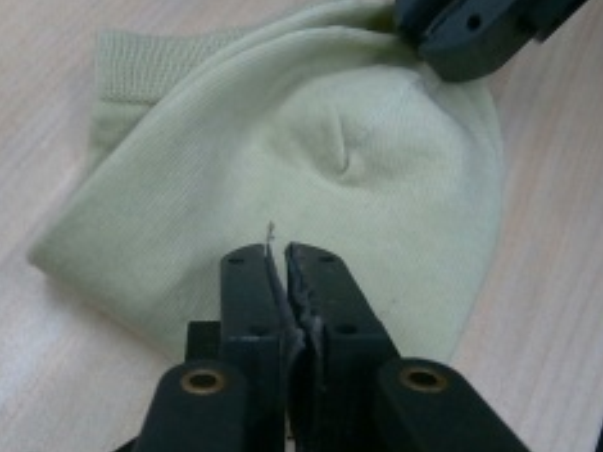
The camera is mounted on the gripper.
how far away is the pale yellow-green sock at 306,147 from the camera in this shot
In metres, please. The depth is 0.115 meters.
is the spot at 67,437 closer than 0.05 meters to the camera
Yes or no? no
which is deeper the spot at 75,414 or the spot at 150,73 The spot at 150,73 is more distant.
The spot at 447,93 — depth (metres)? That's 0.130 meters.
